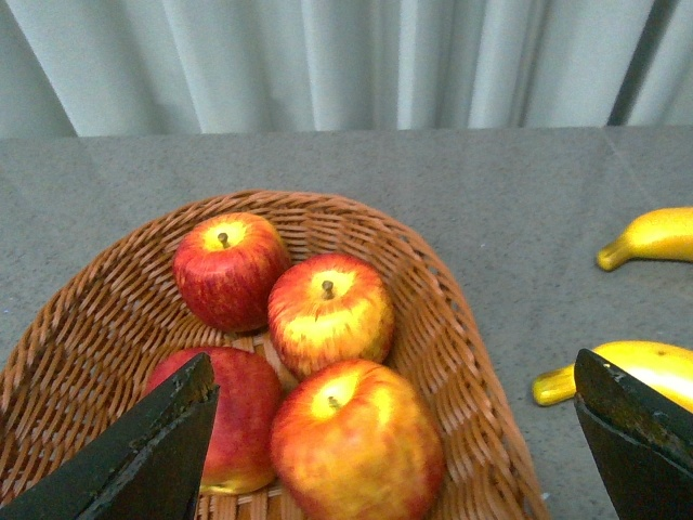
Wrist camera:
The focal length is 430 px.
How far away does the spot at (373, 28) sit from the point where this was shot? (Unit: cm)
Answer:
About 46.8cm from the camera.
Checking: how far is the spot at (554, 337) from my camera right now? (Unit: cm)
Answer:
The spot at (554, 337) sits about 29.0cm away.
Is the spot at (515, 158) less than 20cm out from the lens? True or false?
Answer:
false
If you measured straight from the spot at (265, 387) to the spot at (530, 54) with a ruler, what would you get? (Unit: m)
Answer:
About 0.467m apart.
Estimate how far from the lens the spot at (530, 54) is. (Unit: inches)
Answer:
It's about 18.6in away.
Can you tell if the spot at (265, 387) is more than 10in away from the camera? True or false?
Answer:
false
